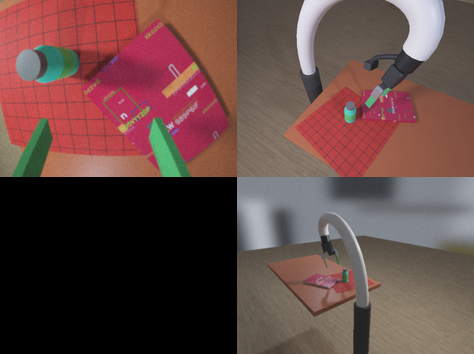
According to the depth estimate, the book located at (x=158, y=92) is 7.6 inches from the camera.
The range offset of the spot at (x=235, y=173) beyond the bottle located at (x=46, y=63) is 4.3 inches.
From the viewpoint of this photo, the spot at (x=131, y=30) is 7.6 inches away.
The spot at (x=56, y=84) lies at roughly 8.3 inches from the camera.
